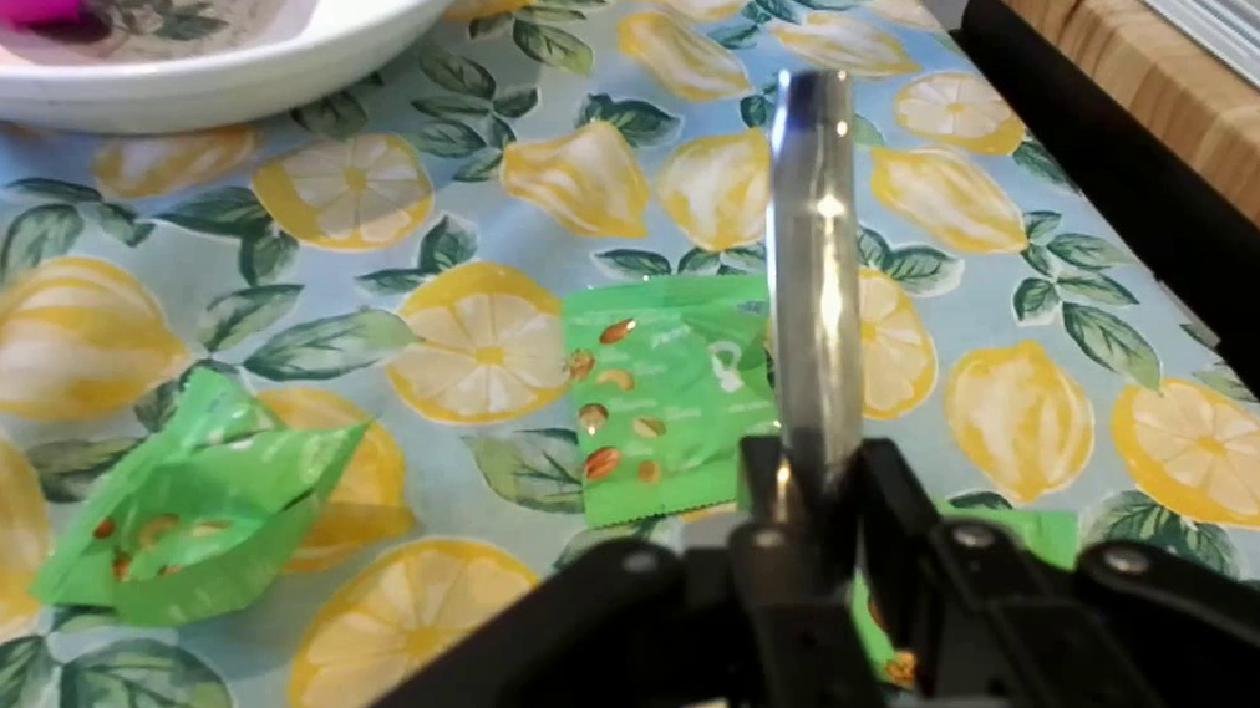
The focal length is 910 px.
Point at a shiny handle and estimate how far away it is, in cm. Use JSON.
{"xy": [812, 228], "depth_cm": 15.8}
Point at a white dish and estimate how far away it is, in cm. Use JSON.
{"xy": [225, 31], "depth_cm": 45.0}
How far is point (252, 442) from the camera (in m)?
0.275
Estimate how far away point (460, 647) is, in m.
0.104
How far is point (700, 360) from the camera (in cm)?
33.8
